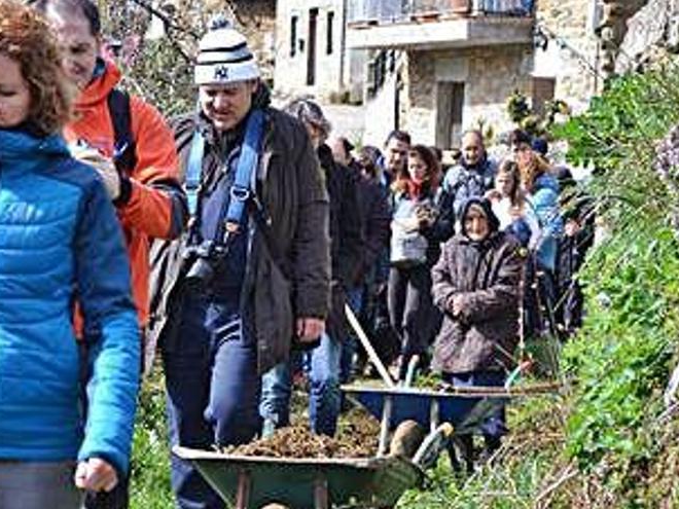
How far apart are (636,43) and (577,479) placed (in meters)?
4.24

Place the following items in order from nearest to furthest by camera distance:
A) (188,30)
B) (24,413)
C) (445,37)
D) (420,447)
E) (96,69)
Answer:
1. (24,413)
2. (96,69)
3. (420,447)
4. (188,30)
5. (445,37)

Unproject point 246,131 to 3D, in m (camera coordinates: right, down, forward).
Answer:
(-0.33, -0.44, 7.30)

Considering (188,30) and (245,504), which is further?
(188,30)

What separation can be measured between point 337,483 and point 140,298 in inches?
61.9

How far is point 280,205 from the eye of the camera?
732 centimetres

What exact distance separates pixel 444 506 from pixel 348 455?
43cm

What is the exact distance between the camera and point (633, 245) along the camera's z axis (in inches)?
274

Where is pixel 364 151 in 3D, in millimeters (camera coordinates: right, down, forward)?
(214, -874, 17376)

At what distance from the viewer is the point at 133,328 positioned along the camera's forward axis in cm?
477

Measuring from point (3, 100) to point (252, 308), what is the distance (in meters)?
2.41

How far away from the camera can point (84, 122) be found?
6192 mm

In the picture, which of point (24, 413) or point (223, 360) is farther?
point (223, 360)

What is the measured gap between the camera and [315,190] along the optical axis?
24.5 feet

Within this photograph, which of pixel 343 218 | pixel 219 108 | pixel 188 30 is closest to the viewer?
pixel 219 108

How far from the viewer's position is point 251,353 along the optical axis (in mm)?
7089

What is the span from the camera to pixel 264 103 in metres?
7.39

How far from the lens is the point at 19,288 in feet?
15.5

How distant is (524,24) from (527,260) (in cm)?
2890

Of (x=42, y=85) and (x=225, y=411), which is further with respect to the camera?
(x=225, y=411)

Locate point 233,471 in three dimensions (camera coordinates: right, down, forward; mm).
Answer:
(-371, 757, 7135)

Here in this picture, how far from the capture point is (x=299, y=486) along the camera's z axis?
748cm

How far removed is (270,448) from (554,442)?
1060 mm
